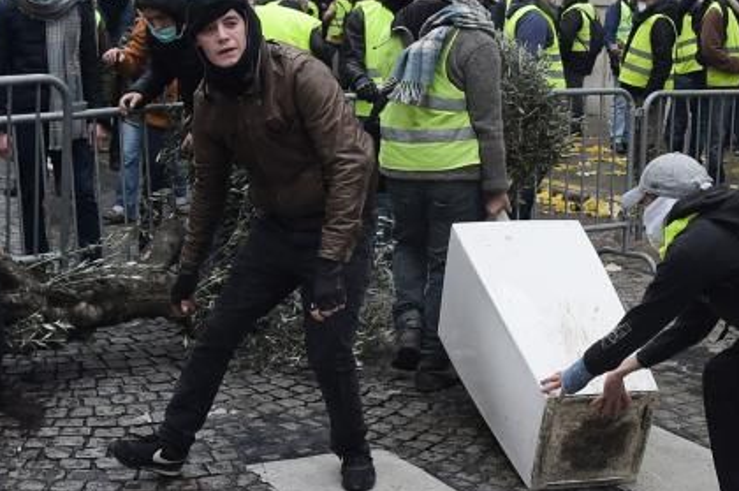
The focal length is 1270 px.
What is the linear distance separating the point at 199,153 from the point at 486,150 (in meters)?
1.50

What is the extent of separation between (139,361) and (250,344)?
0.53 meters

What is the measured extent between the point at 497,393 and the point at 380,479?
0.53 meters

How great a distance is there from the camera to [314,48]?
7800 mm

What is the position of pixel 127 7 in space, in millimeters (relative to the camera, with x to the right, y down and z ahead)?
(-1873, -1840, 9722)

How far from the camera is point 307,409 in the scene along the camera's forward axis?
5.41 m

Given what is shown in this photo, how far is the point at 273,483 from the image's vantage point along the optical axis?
4.60 metres

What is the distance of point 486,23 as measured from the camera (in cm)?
546

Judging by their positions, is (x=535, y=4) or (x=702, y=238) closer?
(x=702, y=238)

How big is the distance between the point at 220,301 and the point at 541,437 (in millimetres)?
1221

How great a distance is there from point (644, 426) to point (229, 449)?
5.15 ft

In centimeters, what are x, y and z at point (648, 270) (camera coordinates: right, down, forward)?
(178, 15, 808)

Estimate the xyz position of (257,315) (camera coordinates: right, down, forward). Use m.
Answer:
(-0.40, 0.25, 4.57)

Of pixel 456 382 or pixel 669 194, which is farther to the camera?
pixel 456 382

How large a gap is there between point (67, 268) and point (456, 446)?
89.1 inches

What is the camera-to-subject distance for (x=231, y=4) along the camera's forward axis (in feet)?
13.4

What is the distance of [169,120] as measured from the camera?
677cm

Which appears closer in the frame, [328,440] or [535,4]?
[328,440]

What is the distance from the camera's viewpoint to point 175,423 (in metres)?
4.53

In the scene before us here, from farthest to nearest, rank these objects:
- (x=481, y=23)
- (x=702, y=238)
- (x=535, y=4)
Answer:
(x=535, y=4) > (x=481, y=23) > (x=702, y=238)

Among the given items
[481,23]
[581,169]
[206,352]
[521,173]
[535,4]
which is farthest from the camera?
[535,4]

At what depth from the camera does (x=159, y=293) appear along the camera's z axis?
5919 mm

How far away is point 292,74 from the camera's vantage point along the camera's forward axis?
4.23 metres
